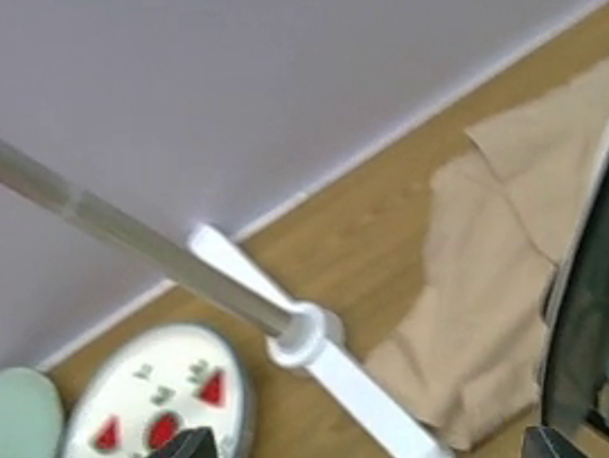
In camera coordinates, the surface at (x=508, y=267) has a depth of 0.622 m.
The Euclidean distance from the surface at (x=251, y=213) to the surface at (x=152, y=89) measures 0.163 m.
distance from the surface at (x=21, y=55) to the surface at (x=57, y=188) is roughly 0.198 m
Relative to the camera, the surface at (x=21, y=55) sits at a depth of 0.694 m.
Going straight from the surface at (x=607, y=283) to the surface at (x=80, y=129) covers 0.603 m.
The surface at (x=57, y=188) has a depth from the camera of 0.537 m.
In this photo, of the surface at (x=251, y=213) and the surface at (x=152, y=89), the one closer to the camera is the surface at (x=152, y=89).
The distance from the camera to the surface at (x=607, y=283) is 0.209 m.
